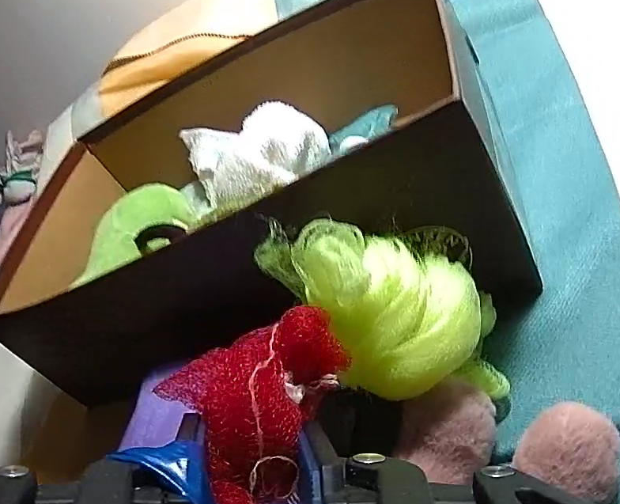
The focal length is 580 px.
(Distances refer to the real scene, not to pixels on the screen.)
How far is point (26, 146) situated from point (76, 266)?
1.704ft

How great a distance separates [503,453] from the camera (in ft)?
0.727

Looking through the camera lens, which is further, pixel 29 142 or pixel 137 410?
pixel 29 142

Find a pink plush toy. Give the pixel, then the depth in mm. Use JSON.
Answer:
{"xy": [566, 449], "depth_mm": 177}

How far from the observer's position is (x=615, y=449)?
0.176m

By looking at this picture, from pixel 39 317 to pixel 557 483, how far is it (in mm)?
267

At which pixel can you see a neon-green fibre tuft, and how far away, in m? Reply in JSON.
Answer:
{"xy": [384, 322], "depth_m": 0.205}

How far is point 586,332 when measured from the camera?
0.241m

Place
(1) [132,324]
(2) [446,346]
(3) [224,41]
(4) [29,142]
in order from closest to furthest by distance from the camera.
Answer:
(2) [446,346], (1) [132,324], (3) [224,41], (4) [29,142]

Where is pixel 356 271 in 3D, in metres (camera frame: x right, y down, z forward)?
(0.016, 0.007, 0.201)

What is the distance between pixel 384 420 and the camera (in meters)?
0.224

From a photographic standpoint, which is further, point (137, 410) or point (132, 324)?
point (132, 324)

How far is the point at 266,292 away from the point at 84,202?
264 millimetres

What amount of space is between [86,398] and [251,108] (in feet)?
0.811

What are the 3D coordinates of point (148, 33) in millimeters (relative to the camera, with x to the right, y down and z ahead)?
(-185, -259, 642)

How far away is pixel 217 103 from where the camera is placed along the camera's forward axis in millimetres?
443

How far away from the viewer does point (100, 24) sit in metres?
0.700

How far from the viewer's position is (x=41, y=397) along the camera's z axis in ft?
1.535

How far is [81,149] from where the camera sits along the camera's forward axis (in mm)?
470
